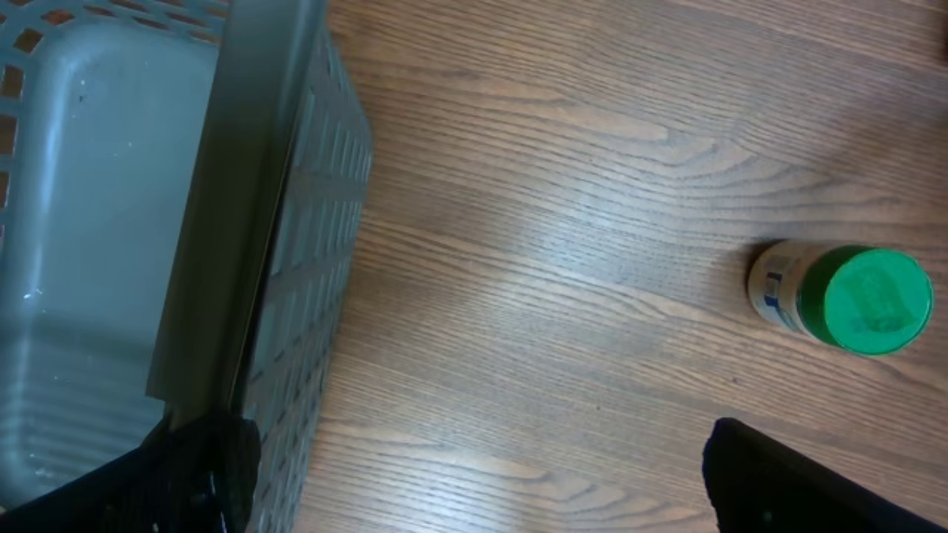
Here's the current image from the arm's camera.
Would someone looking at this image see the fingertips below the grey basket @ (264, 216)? yes
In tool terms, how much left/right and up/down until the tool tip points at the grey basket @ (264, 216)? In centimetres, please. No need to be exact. 5 cm to the left; 4 cm up
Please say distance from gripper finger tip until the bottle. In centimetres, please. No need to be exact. 29 cm
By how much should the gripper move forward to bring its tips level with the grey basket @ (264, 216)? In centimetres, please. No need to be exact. 3 cm
